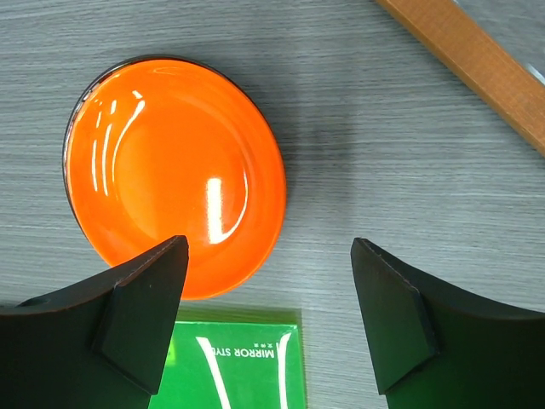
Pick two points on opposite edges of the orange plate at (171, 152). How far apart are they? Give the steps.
Real span ≈ 15.1 cm
Opposite edges: (68, 124), (281, 224)
Apparent span = √((281 - 68)² + (224 - 124)²) = 235 px
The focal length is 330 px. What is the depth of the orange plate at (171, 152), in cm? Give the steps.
Depth = focal length × real span / apparent span = 330 × 15.1 / 235 = 21.2 cm
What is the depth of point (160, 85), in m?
0.20
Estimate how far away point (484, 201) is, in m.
0.20
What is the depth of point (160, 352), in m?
0.12
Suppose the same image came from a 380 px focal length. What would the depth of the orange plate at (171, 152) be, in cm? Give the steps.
Depth = focal length × real span / apparent span = 380 × 15.1 / 235 = 24.4 cm
